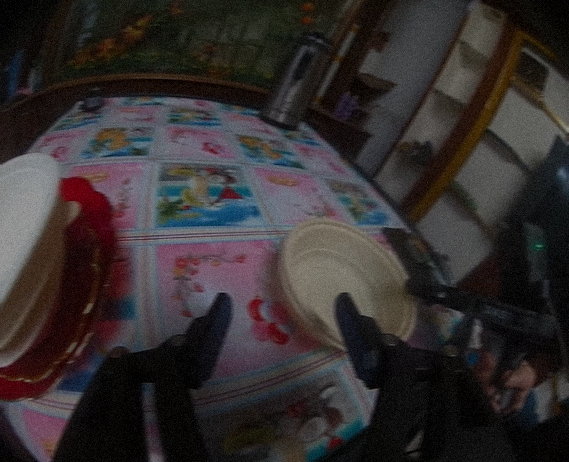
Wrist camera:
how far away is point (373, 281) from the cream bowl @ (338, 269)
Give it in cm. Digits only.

4.4

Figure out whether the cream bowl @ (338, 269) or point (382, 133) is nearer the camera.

cream bowl @ (338, 269)

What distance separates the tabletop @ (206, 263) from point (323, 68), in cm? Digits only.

58.4

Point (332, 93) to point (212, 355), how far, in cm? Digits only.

182.2

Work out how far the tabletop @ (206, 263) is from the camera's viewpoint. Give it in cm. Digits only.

19.1

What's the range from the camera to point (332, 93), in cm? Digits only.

140.2

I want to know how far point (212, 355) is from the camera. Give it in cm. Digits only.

7.9

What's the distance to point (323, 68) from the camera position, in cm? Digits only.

45.6

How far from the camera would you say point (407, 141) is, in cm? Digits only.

117.8

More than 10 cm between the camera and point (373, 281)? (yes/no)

yes

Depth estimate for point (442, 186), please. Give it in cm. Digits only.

108.2

